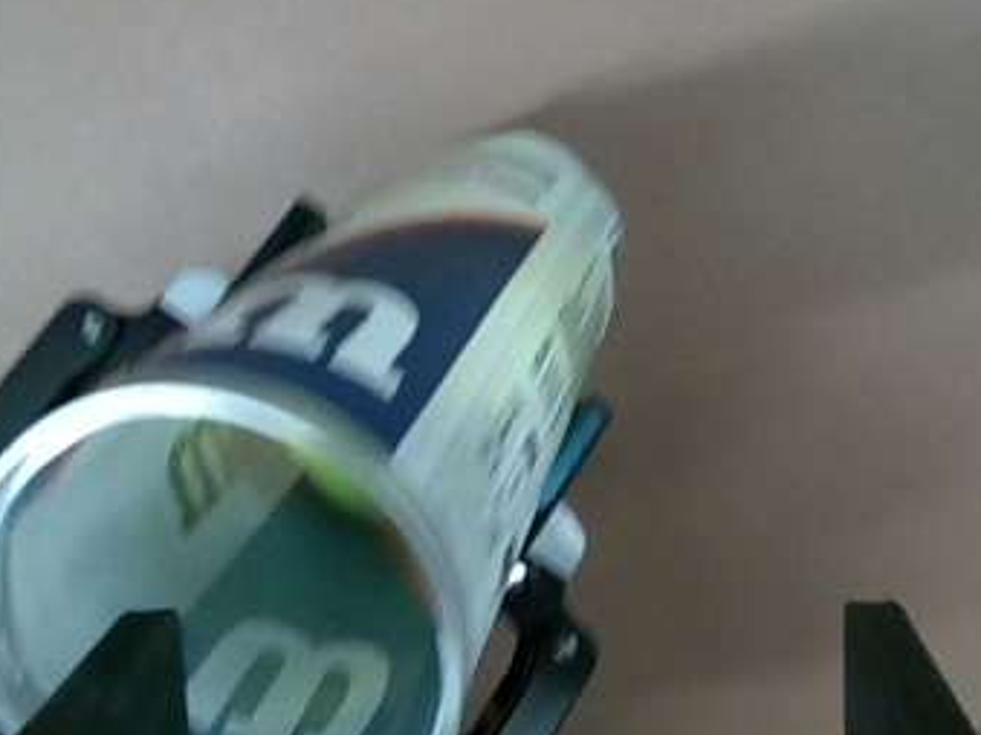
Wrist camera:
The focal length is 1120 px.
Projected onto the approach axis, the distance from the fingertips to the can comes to 1.6 cm.
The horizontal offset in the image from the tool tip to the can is 3.4 cm to the left.
